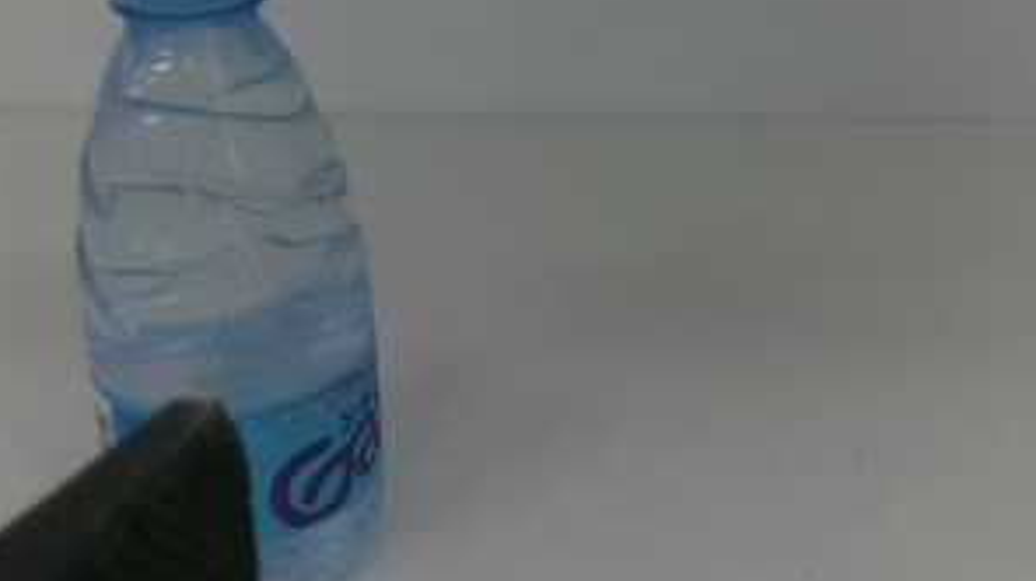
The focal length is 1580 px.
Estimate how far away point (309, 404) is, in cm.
36.2
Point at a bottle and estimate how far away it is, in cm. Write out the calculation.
Location: (222, 243)
Endpoints: (83, 275), (365, 247)
Apparent span = √((365 - 83)² + (275 - 247)²) = 283 px
True span ≈ 6.3 cm
Distance from the camera = focal length × true span / apparent span = 1580 × 6.3 / 283 = 35.2 cm
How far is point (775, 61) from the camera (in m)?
0.638
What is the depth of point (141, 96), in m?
0.338
